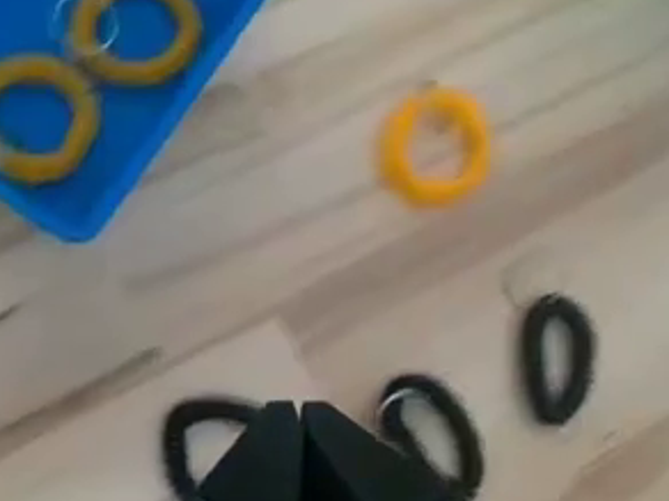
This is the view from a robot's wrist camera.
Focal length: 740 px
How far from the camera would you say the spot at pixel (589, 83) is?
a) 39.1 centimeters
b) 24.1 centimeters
a
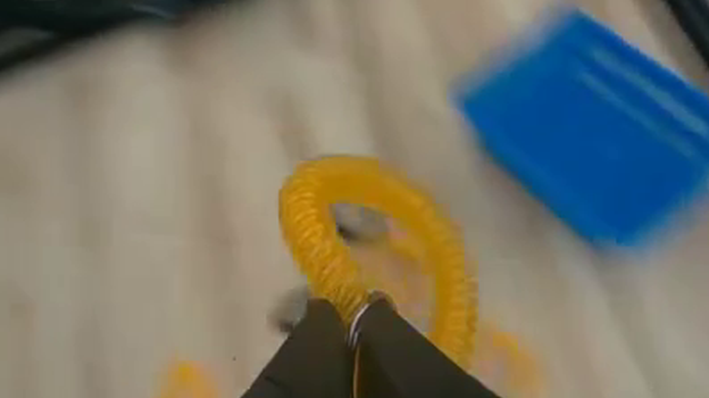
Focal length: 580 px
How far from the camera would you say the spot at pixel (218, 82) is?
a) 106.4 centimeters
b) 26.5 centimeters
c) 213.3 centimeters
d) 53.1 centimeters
d
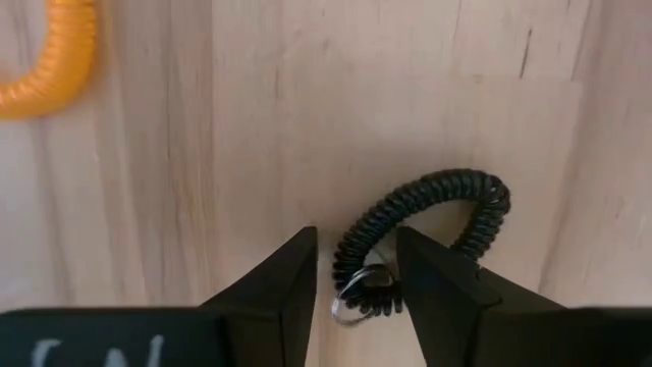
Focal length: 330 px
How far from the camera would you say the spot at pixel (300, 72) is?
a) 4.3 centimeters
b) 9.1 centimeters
b
